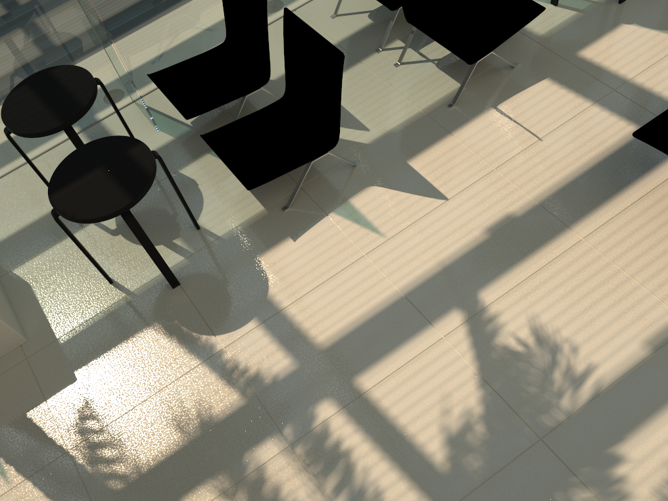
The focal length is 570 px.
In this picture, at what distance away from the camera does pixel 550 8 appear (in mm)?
5172

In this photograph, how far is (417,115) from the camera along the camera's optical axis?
4664mm

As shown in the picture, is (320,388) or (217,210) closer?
(320,388)

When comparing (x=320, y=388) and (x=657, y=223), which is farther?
(x=657, y=223)

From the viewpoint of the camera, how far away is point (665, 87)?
14.5 feet

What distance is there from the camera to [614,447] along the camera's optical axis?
9.55 ft

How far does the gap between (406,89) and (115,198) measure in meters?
2.50

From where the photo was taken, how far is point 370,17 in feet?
18.0

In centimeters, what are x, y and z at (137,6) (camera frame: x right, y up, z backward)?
(-154, 187, -490)

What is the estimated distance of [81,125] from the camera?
5166mm

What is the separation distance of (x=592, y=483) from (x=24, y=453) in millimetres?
3328

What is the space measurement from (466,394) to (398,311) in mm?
698

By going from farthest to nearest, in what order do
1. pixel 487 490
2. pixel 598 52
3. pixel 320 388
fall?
pixel 598 52 → pixel 320 388 → pixel 487 490

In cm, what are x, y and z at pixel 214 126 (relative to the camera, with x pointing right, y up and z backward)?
(-98, 99, -496)

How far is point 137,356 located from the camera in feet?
12.2

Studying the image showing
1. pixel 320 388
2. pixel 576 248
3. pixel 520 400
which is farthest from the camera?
pixel 576 248

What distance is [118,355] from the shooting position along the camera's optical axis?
375 centimetres

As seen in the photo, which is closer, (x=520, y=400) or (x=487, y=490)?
(x=487, y=490)

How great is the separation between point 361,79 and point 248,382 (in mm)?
2773

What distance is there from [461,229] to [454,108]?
1.17 meters

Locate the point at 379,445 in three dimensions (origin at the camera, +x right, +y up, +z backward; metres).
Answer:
(0.26, -1.09, -3.10)

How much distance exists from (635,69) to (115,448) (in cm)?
455

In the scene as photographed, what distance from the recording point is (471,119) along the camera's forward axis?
14.9 feet
